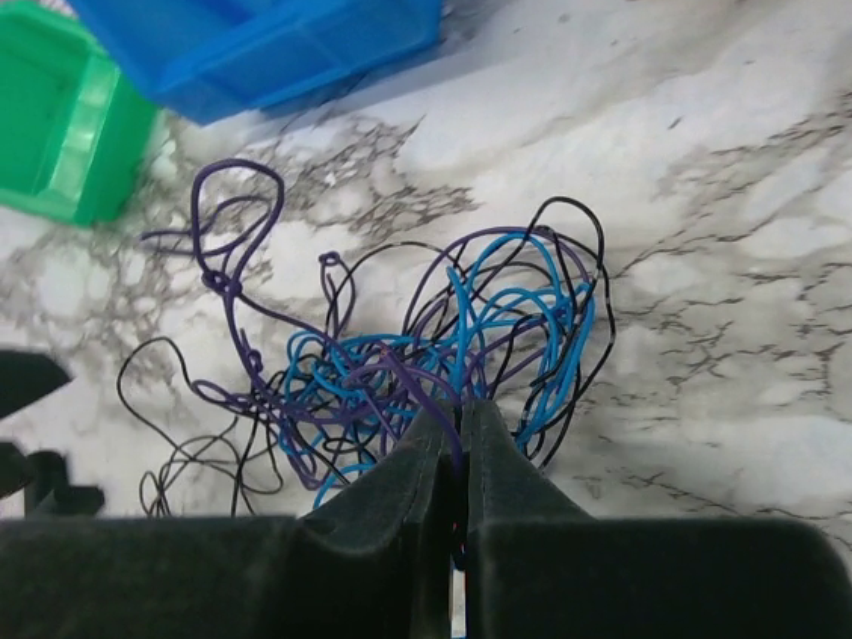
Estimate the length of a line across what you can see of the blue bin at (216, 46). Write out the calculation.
Real size ~ 15.1 cm
Edge pixels: (106, 47), (426, 47)
Size in pixels = 426 - 106 = 320 px
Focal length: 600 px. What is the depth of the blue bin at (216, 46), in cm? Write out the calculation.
Distance = focal length * real size / size in pixels = 600 * 15.1 / 320 = 28.3 cm
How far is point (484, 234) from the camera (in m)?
0.234
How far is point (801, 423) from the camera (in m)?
0.164
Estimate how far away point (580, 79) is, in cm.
22.4
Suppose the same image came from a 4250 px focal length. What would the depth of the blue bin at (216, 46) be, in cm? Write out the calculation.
Distance = focal length * real size / size in pixels = 4250 * 15.1 / 320 = 200.5 cm
